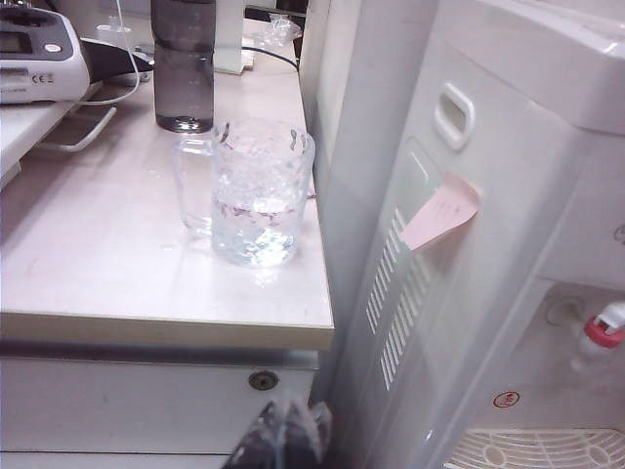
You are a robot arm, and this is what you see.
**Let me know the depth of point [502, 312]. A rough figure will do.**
32 cm

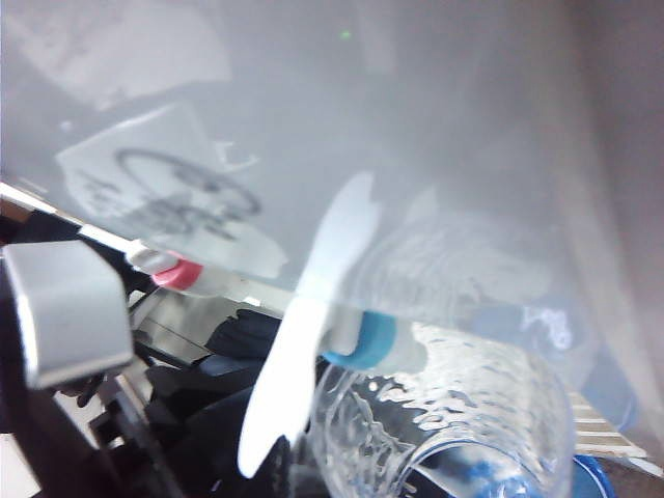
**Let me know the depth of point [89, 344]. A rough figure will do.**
10 cm

